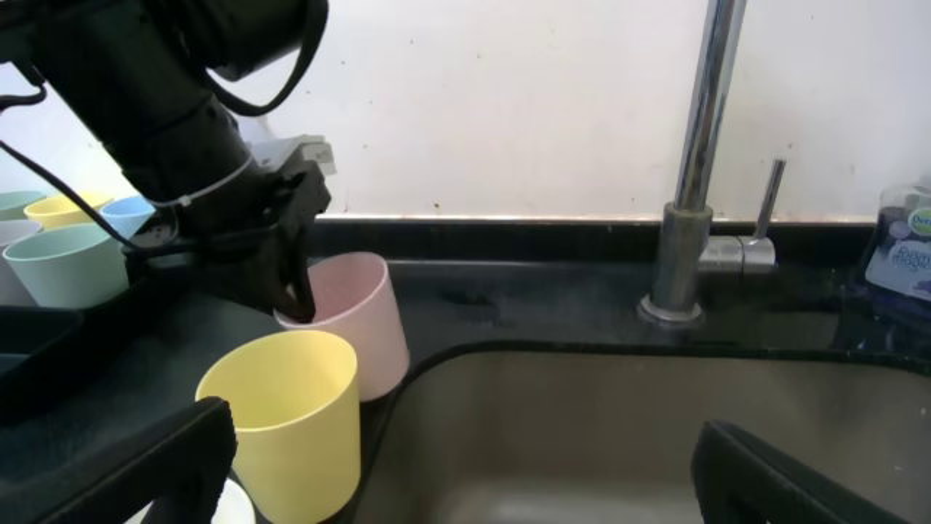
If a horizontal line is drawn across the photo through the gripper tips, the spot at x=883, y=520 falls below it.
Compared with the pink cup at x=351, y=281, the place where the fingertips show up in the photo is lower.
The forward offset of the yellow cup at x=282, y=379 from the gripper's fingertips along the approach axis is 12 centimetres.
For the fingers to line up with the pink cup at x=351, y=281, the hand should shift 9 centimetres to the left.
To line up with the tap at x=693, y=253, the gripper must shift right.
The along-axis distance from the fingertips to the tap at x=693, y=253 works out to 29 centimetres.
